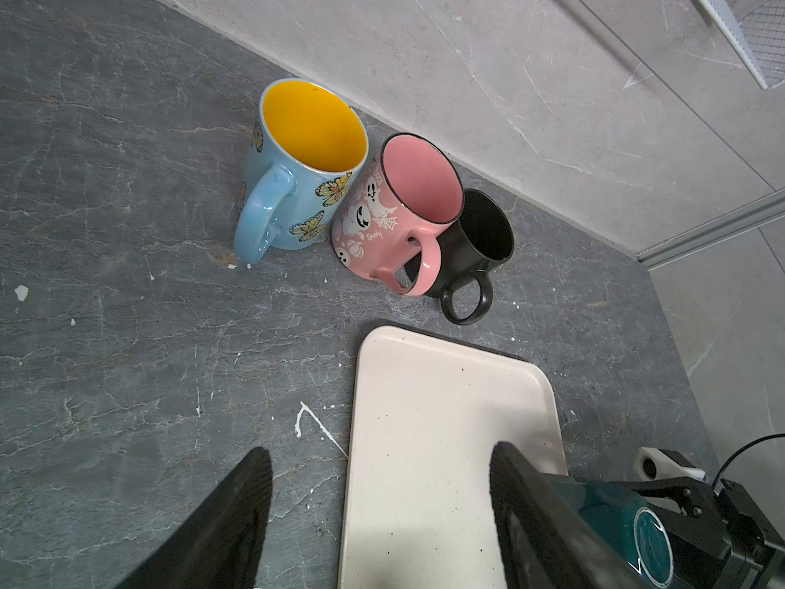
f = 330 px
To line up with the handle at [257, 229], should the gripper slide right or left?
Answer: left
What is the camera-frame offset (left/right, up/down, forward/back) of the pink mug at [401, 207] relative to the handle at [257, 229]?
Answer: right by 0.099 m, then up by 0.022 m, then forward by 0.036 m
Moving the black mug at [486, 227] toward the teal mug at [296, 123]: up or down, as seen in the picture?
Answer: up
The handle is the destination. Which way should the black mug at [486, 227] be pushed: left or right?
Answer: left
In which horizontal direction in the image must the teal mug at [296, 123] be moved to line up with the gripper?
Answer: right
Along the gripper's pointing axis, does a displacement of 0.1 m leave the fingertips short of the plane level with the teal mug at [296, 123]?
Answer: yes
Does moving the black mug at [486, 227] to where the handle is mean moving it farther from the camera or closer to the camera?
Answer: closer
